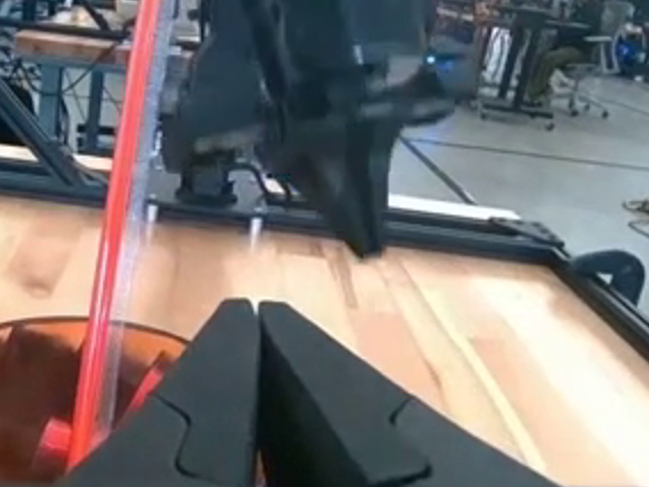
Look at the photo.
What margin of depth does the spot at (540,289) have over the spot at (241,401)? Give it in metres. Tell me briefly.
Approximately 0.740 m.
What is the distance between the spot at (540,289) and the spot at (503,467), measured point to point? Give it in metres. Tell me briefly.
Straight line: 0.774 m.
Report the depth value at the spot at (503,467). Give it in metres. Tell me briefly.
Approximately 0.065 m.
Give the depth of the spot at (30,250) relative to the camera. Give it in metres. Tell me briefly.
Somewhere near 0.635 m.
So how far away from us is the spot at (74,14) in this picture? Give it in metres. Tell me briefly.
Approximately 2.156 m.
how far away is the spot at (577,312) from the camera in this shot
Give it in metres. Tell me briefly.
I'd estimate 0.771 m.
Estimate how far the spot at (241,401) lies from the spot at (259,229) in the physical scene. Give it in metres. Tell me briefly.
My estimate is 0.738 m.
